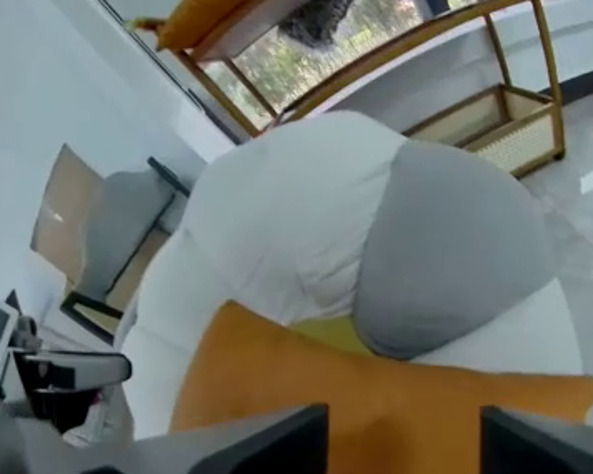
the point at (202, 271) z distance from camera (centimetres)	56.5
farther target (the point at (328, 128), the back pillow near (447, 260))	point at (328, 128)
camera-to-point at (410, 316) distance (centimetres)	28.0
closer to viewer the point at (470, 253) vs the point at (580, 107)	point at (470, 253)
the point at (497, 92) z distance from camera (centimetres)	61.5
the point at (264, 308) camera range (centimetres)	53.9
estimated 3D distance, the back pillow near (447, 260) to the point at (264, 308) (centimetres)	39.7
